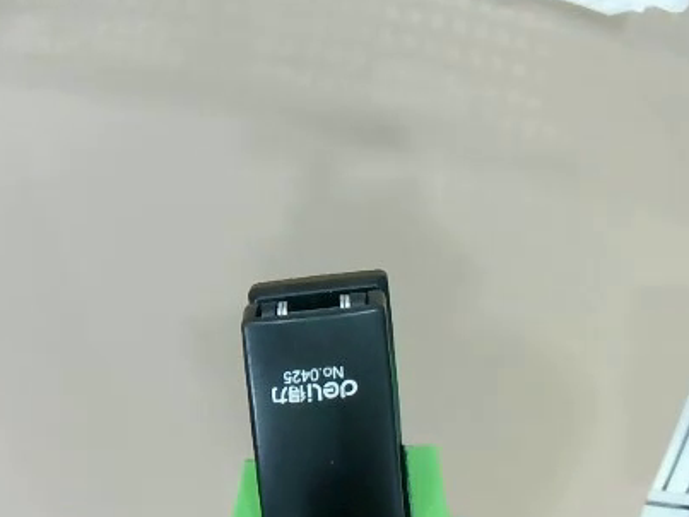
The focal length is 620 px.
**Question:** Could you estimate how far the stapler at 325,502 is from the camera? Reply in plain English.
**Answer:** In camera coordinates, the stapler at 325,502 has a depth of 10.7 centimeters.

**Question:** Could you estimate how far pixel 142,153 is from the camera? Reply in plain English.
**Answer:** In camera coordinates, pixel 142,153 has a depth of 33.1 centimeters.

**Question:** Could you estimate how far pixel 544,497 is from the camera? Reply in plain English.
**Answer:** In camera coordinates, pixel 544,497 has a depth of 36.1 centimeters.

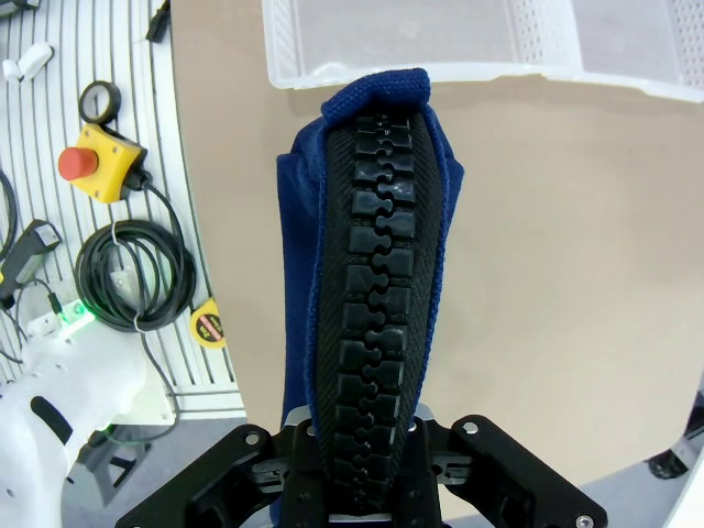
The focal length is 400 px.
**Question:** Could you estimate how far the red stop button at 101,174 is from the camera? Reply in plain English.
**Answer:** In camera coordinates, the red stop button at 101,174 has a depth of 38.8 centimeters.

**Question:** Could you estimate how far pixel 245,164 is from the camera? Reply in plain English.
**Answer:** In camera coordinates, pixel 245,164 has a depth of 31.6 centimeters.

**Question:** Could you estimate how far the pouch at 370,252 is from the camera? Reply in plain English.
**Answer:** In camera coordinates, the pouch at 370,252 has a depth of 7.6 centimeters.

